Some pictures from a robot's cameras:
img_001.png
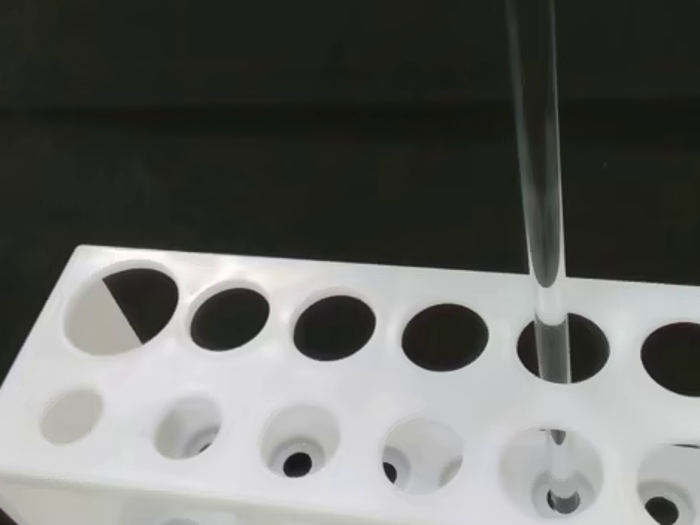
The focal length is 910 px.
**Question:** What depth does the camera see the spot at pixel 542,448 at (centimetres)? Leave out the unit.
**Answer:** 20.8

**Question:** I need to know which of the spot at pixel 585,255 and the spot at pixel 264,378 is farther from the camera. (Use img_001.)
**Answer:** spot at pixel 585,255

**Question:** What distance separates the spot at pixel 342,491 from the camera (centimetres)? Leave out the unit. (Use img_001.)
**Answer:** 20.4

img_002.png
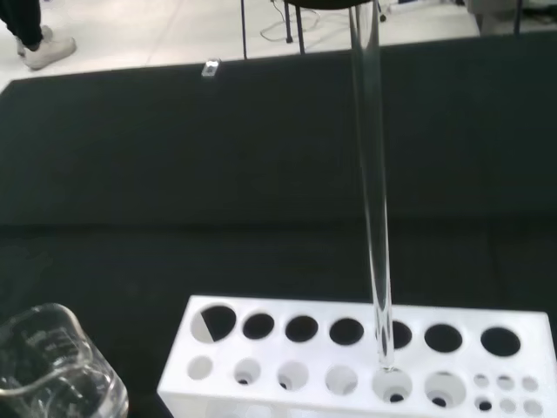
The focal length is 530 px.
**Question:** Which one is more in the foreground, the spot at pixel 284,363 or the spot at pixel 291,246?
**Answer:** spot at pixel 284,363

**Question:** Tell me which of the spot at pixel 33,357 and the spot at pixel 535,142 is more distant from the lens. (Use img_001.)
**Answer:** spot at pixel 535,142

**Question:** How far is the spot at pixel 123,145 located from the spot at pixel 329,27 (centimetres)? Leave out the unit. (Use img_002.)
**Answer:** 200.5

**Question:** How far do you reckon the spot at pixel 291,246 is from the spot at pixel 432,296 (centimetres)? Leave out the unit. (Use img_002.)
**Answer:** 13.7

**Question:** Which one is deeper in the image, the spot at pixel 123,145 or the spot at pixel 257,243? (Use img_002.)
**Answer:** spot at pixel 123,145

